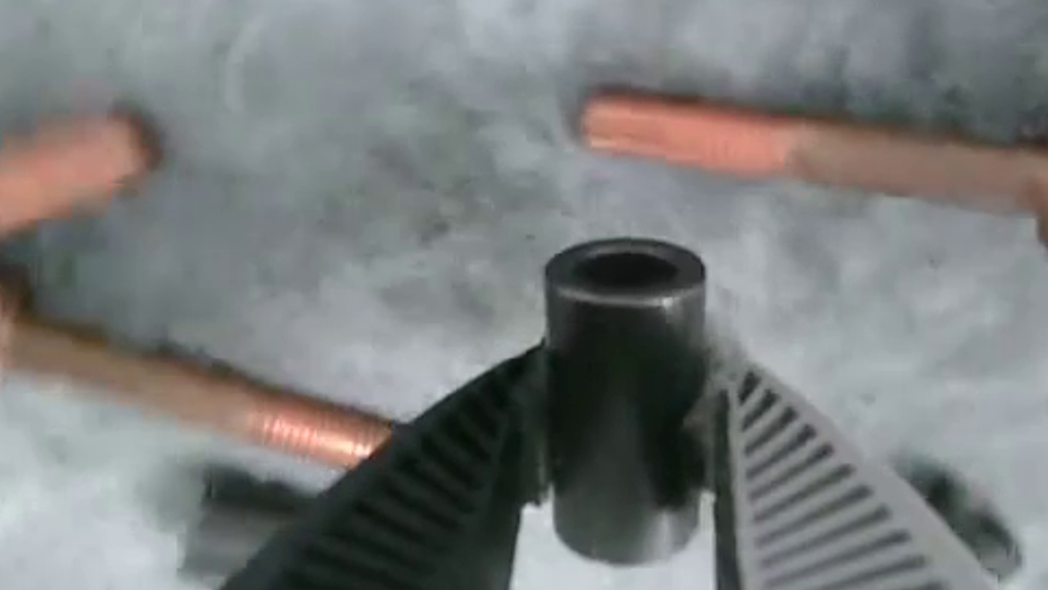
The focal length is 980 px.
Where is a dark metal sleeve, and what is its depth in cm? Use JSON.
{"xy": [627, 350], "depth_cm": 11.2}
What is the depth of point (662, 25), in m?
0.130
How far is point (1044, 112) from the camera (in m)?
0.136
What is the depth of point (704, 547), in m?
0.183
